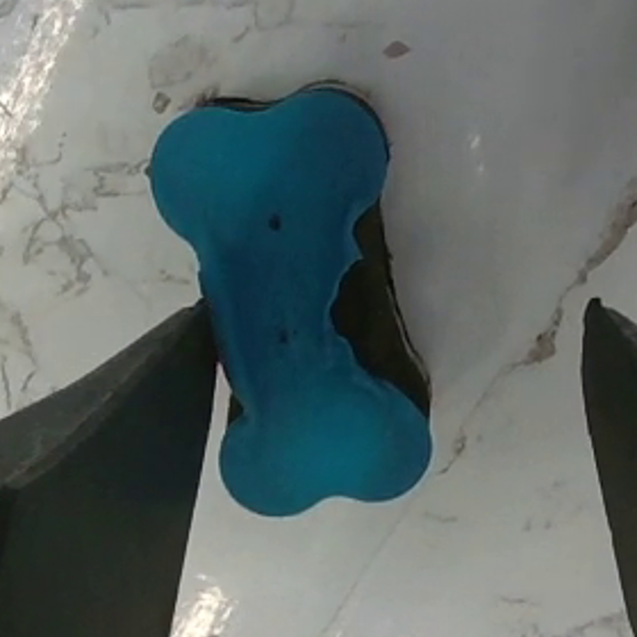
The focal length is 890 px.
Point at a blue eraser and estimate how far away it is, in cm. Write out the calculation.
Position in the image: (271, 185)
Endpoints: (259, 103), (324, 498)
Size in pixels = √((324 − 259)² + (498 − 103)²) = 400 px
Real size ≈ 6.9 cm
Distance = focal length × real size / size in pixels = 890 × 6.9 / 400 = 15.4 cm
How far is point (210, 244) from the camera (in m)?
0.143
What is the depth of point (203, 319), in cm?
14.3
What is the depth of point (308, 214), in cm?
14.4
